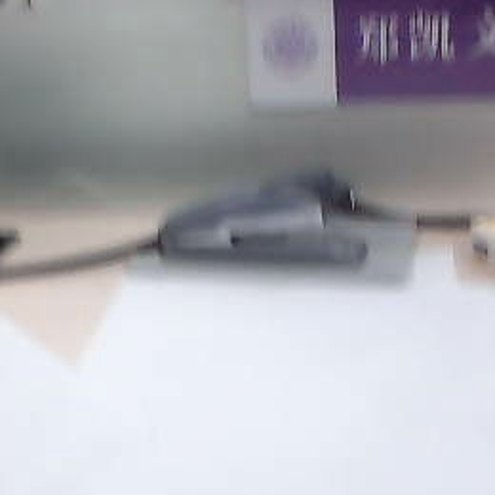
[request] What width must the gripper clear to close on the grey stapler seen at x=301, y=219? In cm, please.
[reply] ~5.7 centimeters
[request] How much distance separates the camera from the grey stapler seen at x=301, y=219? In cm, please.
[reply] ~54.1 centimeters
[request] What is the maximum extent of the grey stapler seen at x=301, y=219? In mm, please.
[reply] ~154 millimeters
